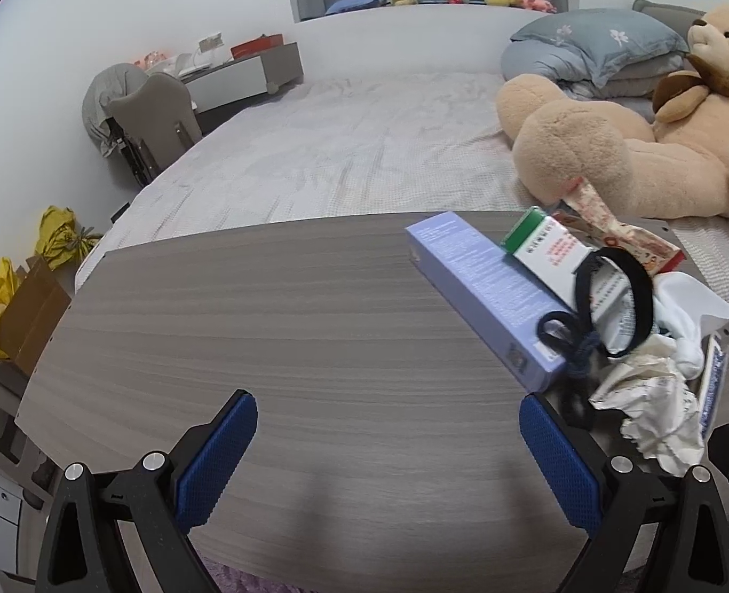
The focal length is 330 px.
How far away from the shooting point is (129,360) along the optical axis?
24.1 centimetres

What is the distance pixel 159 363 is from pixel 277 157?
0.640 metres

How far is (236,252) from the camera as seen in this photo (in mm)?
319

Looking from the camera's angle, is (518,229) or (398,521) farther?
(518,229)

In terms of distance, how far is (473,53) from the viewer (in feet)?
4.049

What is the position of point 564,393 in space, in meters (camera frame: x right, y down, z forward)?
(0.114, 0.056, 0.156)

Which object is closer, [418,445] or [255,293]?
[418,445]

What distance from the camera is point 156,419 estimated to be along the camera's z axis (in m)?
0.197

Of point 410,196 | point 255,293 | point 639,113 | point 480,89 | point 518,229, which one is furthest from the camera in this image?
point 480,89

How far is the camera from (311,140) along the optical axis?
0.789m

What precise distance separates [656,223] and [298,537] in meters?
0.434

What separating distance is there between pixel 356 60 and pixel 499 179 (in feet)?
4.442

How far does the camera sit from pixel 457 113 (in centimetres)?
81.9

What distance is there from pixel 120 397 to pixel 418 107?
1.035 m

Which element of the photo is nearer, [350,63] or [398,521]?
[398,521]

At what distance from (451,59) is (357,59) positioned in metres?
0.476

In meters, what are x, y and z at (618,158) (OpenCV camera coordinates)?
(0.318, -0.179, 0.296)

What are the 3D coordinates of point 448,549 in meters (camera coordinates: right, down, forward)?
(0.039, 0.124, 0.122)

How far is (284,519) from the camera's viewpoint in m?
0.145

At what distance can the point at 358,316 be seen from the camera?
0.235 meters

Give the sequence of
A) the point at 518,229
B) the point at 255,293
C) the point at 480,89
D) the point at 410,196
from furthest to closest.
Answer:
the point at 480,89, the point at 410,196, the point at 255,293, the point at 518,229

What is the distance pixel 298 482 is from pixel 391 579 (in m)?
0.074

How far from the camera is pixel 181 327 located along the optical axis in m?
0.259
